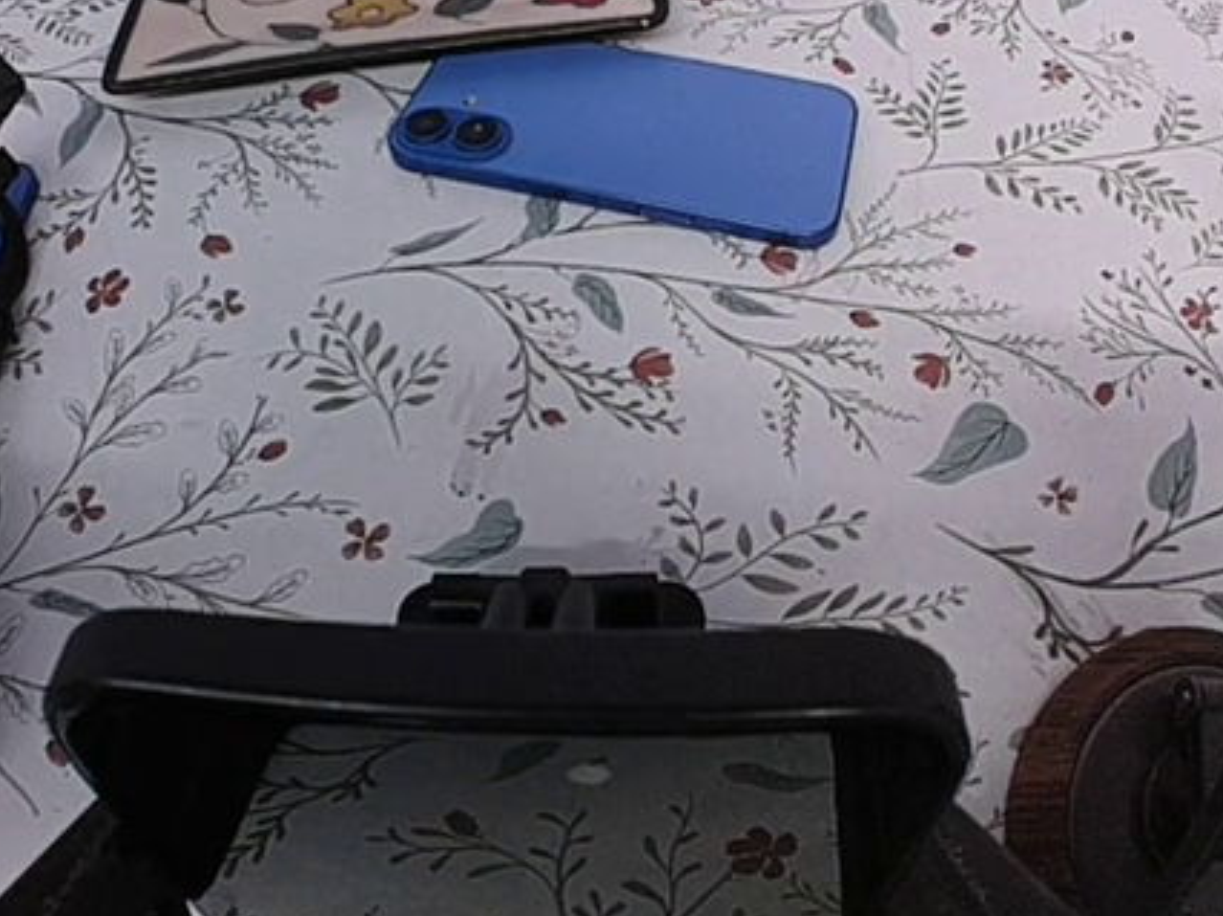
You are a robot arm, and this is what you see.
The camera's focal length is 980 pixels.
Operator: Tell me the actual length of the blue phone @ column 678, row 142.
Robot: Roughly 14.4 centimetres at its longest.
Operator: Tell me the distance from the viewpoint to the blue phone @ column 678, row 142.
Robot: I'd say 30.0 centimetres.
